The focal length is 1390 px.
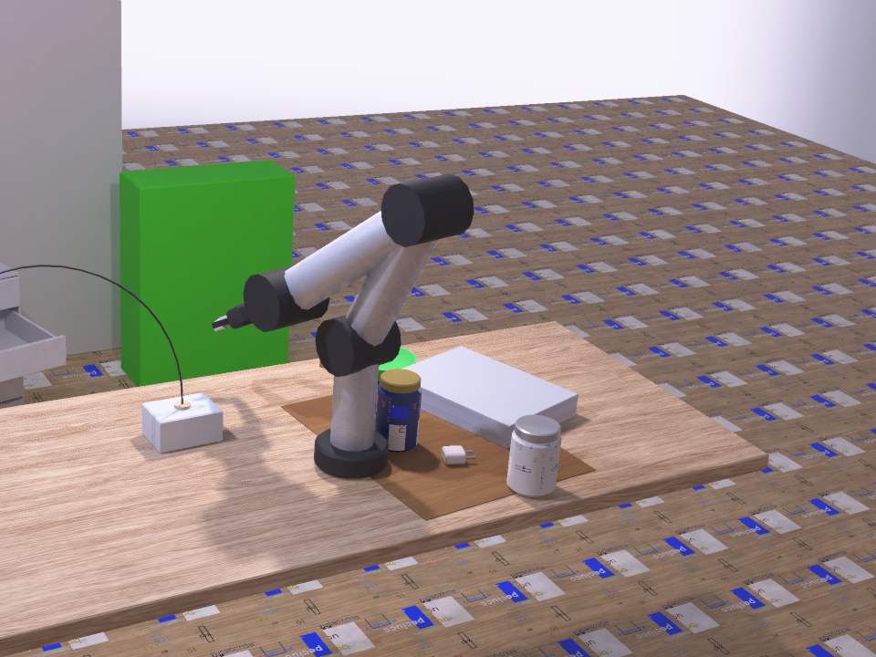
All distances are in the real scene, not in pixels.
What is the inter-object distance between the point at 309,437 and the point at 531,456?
365mm

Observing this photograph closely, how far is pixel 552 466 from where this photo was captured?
2010 millimetres

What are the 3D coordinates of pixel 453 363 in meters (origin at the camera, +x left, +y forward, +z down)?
(-0.027, 2.347, 0.059)

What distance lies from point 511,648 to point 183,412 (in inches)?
45.84

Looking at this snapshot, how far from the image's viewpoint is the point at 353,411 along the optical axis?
6.601 feet

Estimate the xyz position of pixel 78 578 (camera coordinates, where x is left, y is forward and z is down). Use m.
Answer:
(0.450, 1.743, 0.312)

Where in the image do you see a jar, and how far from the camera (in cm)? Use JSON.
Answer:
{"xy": [534, 455], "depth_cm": 199.2}

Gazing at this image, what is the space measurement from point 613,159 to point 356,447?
489.7 centimetres

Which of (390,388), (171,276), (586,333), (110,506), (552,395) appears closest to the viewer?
(110,506)

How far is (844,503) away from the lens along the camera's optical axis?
12.036 feet

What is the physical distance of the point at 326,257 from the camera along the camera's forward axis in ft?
6.25

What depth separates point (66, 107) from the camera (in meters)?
3.85

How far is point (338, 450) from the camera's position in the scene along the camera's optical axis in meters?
2.04

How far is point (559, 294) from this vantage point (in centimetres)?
495.1

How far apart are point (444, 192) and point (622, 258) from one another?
3.62 meters

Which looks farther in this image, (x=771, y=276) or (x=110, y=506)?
(x=771, y=276)

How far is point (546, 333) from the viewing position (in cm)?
261.6

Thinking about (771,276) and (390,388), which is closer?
(390,388)

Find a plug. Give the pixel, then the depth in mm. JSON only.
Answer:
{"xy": [455, 454], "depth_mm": 2091}
